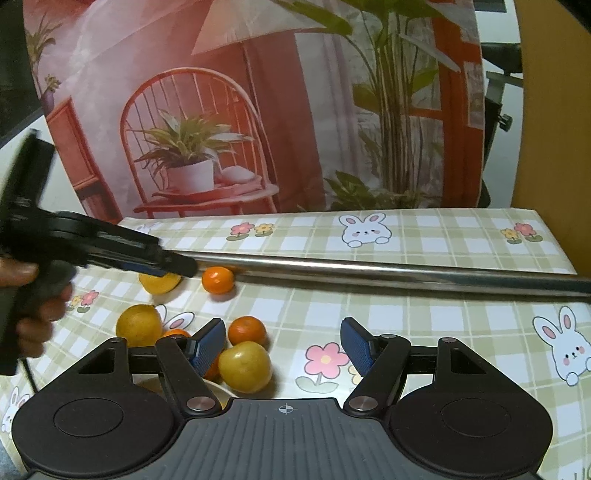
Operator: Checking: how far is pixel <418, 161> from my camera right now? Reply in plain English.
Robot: The distance between the lens and pixel <418, 161> is 52.3 cm.
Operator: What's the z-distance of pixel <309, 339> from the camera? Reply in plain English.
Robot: From the lens, pixel <309, 339> is about 26.9 cm away.
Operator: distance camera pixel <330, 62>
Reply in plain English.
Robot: Pixel <330, 62> sits 43.8 cm from the camera.
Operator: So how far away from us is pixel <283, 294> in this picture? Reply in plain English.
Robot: The range from the camera to pixel <283, 294> is 32.5 cm.
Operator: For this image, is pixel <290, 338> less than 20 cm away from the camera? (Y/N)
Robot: N.
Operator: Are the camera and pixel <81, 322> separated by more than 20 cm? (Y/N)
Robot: Y.
